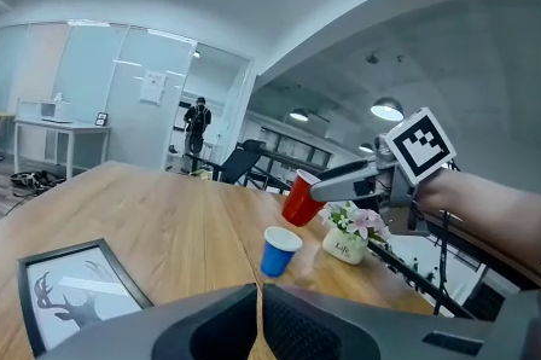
What's the end-to-end length of the blue cup? Round it. Answer in a sentence. At its longest, the blue cup measures roughly 4 inches.
Would a ruler show the blue cup as wider than 2 inches? Write 1 for yes and 0 for no. 1
Find the depth of the blue cup. Round it. Answer in a sentence. The blue cup appears at a camera distance of 13 inches.
